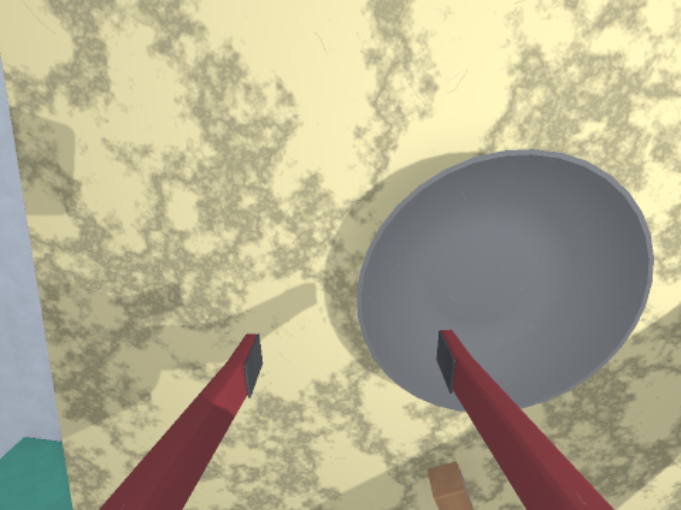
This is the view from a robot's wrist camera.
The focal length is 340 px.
**Is the bowl near column 507, row 275 located more distant from the camera compared to the spot at pixel column 538, row 30?**
yes

**I'm wondering how far the bowl near column 507, row 275 is from the block near column 449, row 488. Use mm.**
approx. 200 millimetres

**closest to cam between the spot at pixel column 153, row 170 and the block near column 449, row 488?**
the spot at pixel column 153, row 170

**Range to the spot at pixel column 544, row 191 in mm?**
approx. 210 millimetres

**Let me know whether the spot at pixel column 241, row 148 is farther from the camera than 400 millimetres.**
no

